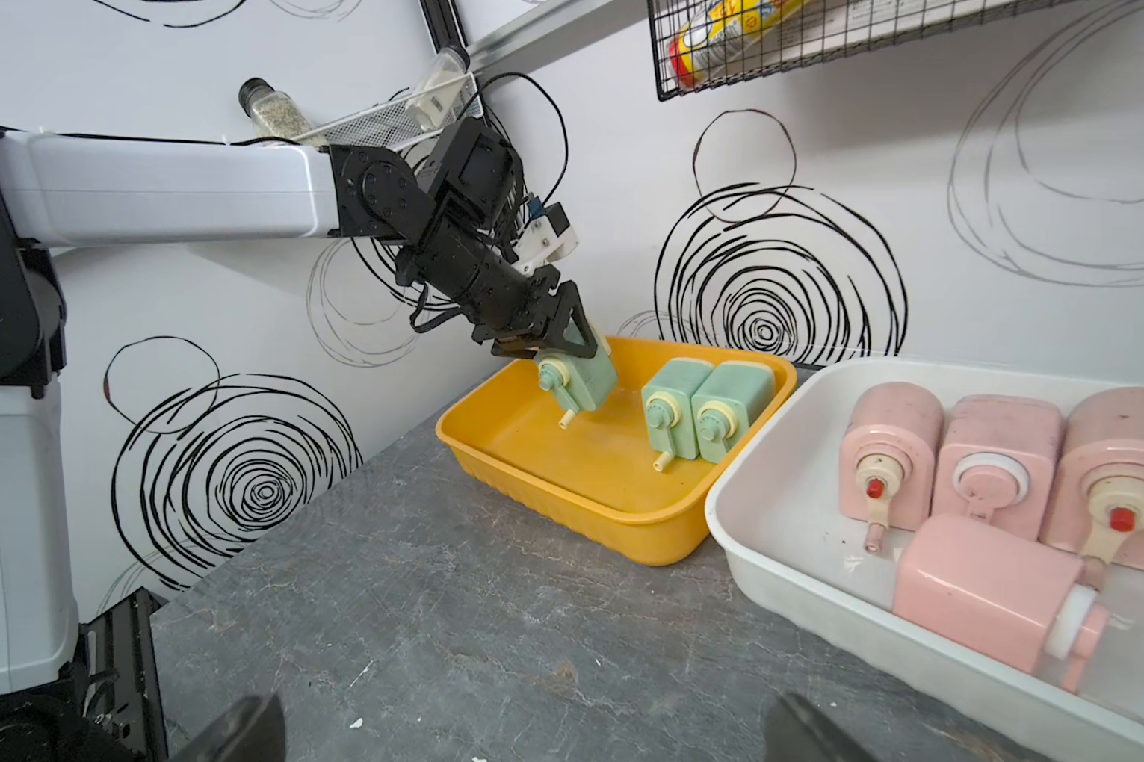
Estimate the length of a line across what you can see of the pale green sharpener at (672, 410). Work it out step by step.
True size ≈ 10.8 cm
Edge pixels: (662, 471), (681, 358)
Size in pixels = √((681 - 662)² + (471 - 358)²) = 115 px
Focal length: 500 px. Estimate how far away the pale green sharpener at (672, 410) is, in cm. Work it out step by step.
Distance from the camera = focal length × true size / size in pixels = 500 × 10.8 / 115 = 47.0 cm
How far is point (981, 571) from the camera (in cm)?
25.7
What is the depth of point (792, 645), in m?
0.34
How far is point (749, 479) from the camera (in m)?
0.39
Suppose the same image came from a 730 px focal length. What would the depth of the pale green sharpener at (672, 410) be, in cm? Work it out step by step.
Distance from the camera = focal length × true size / size in pixels = 730 × 10.8 / 115 = 68.6 cm
